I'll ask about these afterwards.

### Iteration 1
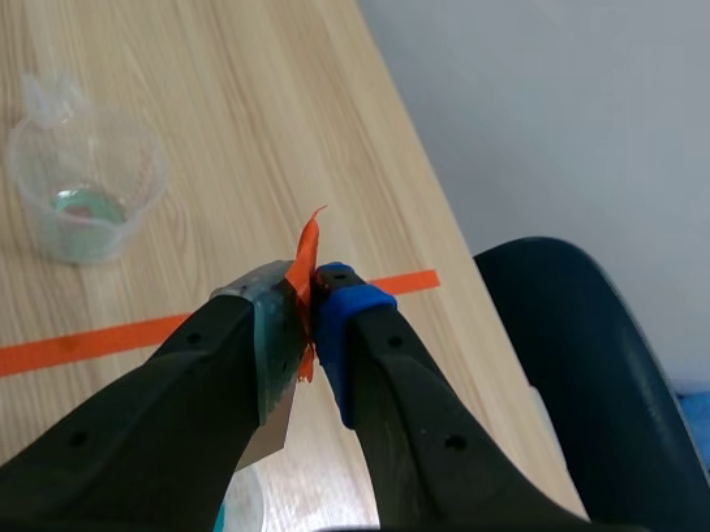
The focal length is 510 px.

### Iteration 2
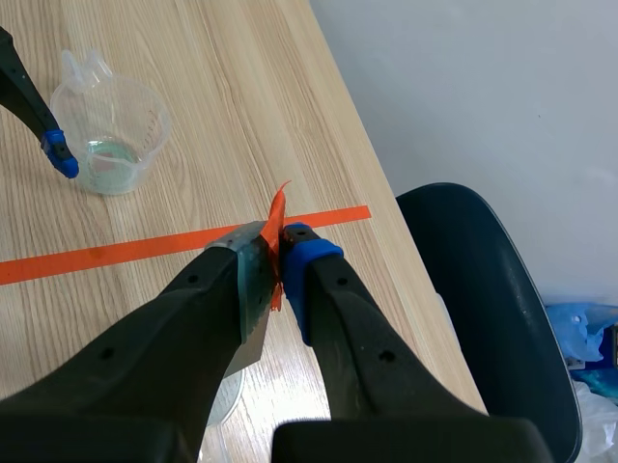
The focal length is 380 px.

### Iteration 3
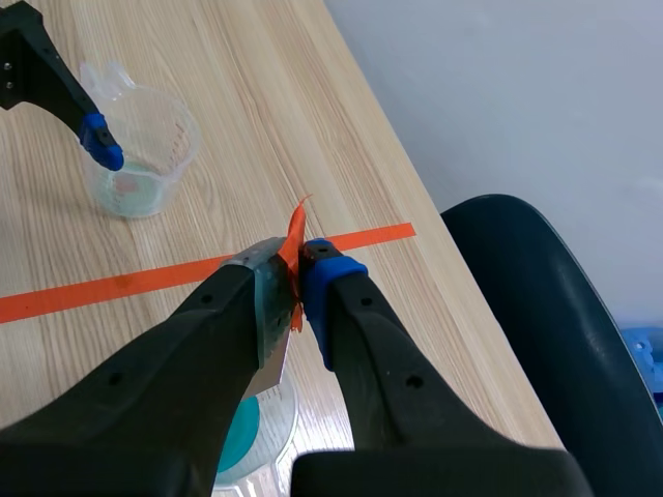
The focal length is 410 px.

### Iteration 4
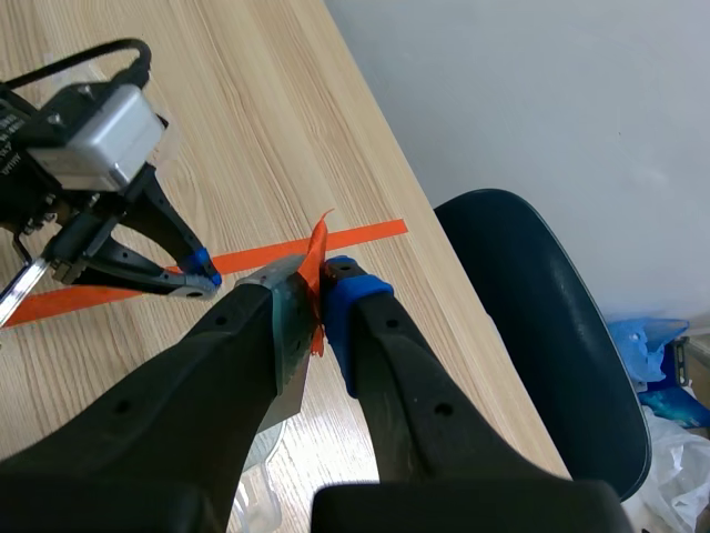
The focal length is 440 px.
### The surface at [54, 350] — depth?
12.6 inches

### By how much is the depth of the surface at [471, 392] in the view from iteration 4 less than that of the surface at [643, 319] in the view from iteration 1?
35.8 inches

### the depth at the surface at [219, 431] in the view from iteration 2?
13.7 inches

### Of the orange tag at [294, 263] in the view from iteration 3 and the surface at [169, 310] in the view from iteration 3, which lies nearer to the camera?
the orange tag at [294, 263] in the view from iteration 3

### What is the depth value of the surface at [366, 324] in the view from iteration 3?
3.2 inches

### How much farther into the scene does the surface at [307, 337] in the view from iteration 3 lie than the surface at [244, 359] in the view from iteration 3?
11.7 inches

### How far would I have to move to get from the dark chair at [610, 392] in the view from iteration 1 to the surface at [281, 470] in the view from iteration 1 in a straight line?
14.5 inches

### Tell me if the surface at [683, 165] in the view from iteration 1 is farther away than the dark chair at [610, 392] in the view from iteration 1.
yes

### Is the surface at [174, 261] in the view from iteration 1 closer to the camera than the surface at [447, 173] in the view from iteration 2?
yes

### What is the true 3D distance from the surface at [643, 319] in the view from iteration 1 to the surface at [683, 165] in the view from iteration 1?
22.8 inches

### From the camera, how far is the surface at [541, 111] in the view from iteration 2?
37.3 inches

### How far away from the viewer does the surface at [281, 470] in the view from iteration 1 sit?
15.3 inches

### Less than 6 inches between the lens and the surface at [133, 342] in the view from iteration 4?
no

